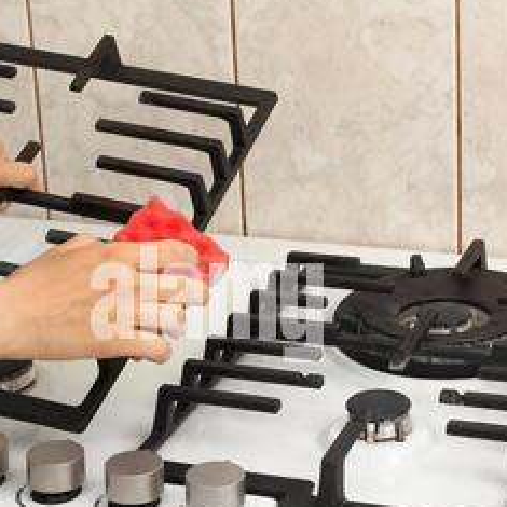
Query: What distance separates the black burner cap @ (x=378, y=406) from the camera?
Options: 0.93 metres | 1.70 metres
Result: 1.70 metres
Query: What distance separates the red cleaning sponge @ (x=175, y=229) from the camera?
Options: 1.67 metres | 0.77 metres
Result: 1.67 metres
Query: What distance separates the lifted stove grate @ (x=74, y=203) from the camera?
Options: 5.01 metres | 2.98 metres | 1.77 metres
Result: 1.77 metres
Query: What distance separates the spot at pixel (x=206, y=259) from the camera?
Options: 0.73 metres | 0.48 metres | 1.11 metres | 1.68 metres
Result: 1.68 metres
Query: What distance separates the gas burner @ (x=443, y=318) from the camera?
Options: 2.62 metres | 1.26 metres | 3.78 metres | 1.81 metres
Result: 1.81 metres
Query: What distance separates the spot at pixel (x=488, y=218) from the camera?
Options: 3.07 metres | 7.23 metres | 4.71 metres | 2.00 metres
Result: 2.00 metres
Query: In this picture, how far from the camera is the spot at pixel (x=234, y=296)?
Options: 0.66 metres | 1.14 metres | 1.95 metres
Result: 1.95 metres
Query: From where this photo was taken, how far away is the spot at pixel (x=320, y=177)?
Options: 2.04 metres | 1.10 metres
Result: 2.04 metres
